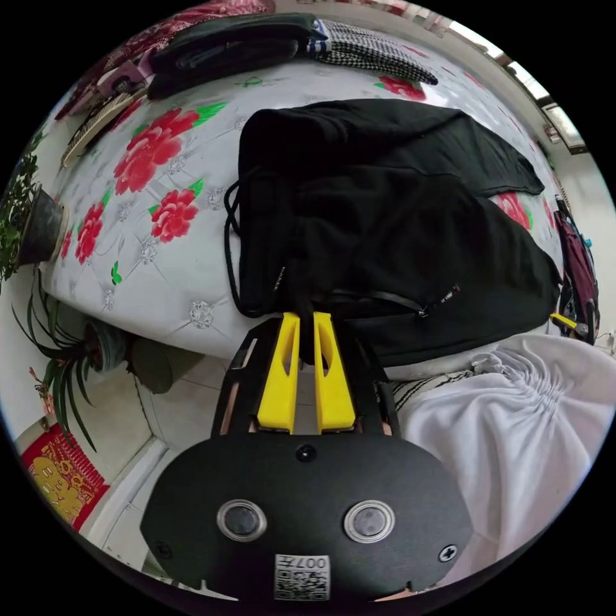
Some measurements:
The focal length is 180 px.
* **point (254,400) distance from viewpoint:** 6.7 cm.
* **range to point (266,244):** 17.7 cm.
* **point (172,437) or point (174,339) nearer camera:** Point (174,339).
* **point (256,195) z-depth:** 17.1 cm.
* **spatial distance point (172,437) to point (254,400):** 183.0 cm.
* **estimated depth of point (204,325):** 18.6 cm.
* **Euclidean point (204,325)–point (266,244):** 11.4 cm.
